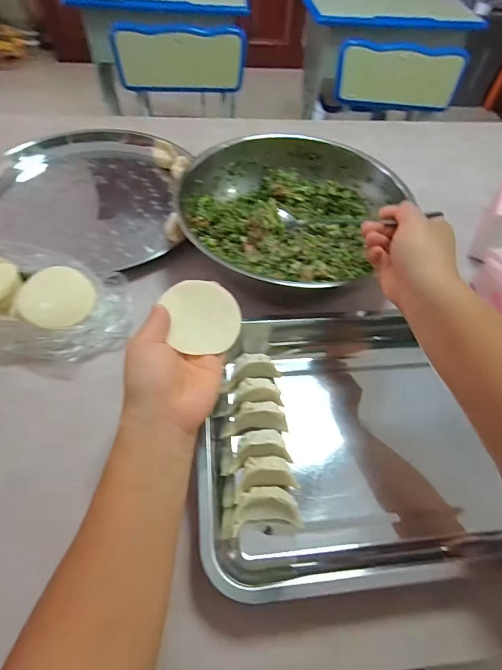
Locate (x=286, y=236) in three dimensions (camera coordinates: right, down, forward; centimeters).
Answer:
(4.9, -13.4, 51.8)

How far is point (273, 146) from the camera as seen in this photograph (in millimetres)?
580

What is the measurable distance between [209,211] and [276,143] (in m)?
0.158

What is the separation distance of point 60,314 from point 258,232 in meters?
0.270

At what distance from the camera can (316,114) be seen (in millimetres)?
1702

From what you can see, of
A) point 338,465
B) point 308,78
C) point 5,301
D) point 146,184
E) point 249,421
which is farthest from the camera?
point 308,78

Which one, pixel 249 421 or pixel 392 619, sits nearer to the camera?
pixel 392 619

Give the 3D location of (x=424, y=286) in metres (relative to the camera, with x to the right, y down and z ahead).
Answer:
(0.141, -0.040, 0.307)

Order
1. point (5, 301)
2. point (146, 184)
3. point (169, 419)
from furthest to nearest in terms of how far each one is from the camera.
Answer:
point (146, 184), point (5, 301), point (169, 419)

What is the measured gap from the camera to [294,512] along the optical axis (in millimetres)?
325

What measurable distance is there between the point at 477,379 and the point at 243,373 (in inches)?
8.58

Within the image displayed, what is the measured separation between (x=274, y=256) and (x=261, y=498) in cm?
29.6

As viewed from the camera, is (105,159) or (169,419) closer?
(169,419)

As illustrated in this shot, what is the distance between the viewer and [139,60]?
1.127m

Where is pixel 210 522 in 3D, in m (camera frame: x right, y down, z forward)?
(-0.033, 0.149, 0.302)

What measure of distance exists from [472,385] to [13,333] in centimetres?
43.9

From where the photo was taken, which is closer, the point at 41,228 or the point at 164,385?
the point at 164,385

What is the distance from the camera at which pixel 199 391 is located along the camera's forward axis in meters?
0.294

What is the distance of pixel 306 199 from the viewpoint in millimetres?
550

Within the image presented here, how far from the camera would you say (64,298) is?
421 mm

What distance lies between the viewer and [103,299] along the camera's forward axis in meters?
0.447

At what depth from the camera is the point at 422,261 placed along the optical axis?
0.312 metres

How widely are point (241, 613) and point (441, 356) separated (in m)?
0.265
